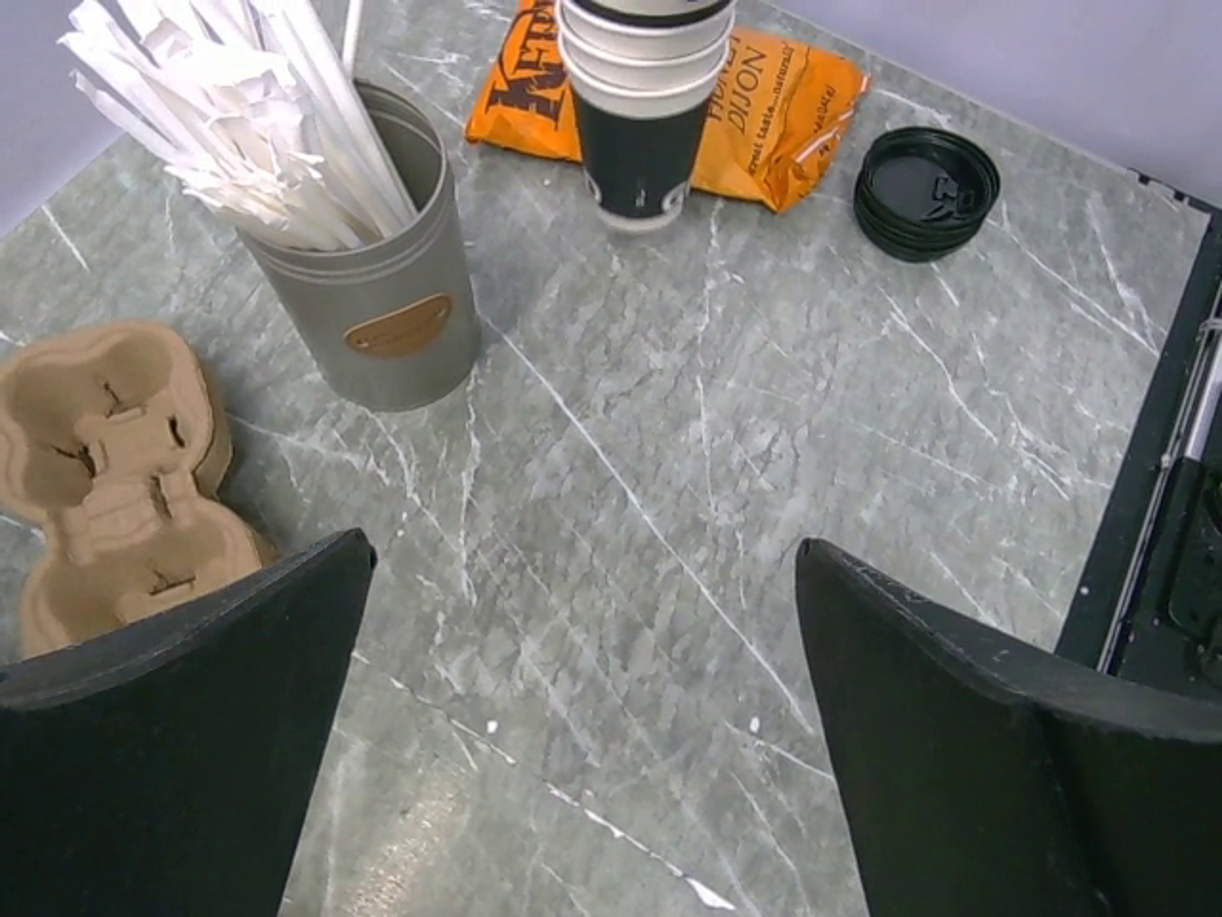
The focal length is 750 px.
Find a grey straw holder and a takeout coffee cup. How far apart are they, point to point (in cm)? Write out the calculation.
Grey straw holder: at (384, 310), depth ~ 36.3 cm
Takeout coffee cup: at (638, 132), depth ~ 39.9 cm
Gap across the image ~ 16.2 cm
Depth gap = 39.9 - 36.3 = 3.6 cm
Distance = sqrt(gap across the image**2 + depth gap**2) = sqrt(16.2**2 + 3.6**2) = 16.6 cm
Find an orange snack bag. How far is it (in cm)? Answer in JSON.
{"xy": [787, 94], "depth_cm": 55.3}
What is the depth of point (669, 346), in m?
0.493
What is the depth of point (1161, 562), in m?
0.458
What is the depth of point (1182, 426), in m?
0.499
